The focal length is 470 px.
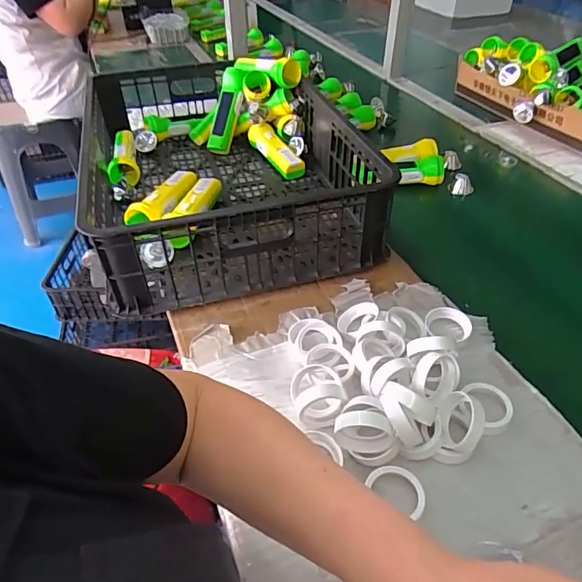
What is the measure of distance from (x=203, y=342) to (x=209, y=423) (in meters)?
0.239

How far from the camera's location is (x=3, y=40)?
1048mm

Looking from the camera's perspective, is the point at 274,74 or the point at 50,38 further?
the point at 50,38

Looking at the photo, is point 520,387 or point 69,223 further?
point 69,223

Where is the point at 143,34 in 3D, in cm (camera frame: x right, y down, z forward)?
(-35.8, -62.3, 114.2)

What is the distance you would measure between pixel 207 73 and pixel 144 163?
0.615 feet

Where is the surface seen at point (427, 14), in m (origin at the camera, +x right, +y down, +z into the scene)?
(0.662, -1.345, 2.289)

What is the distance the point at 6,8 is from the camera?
3.231 feet

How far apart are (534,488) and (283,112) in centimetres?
66.2

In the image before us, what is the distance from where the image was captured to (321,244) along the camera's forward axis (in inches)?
26.65

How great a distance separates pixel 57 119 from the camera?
4.218ft

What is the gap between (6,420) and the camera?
190 mm

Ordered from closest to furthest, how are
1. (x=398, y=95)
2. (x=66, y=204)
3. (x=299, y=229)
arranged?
(x=299, y=229) → (x=398, y=95) → (x=66, y=204)

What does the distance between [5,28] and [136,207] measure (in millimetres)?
723

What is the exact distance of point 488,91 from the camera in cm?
92.8

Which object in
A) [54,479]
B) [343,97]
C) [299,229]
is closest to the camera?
[54,479]

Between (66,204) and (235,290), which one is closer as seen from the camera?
(235,290)

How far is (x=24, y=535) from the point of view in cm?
18.1

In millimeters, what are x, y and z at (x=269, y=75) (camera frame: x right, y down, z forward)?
(-35, -352, 768)

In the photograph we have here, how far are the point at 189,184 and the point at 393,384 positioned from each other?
46.6 centimetres

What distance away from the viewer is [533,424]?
1.504 feet

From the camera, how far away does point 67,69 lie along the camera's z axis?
119.2 centimetres

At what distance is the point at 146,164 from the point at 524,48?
71.3cm
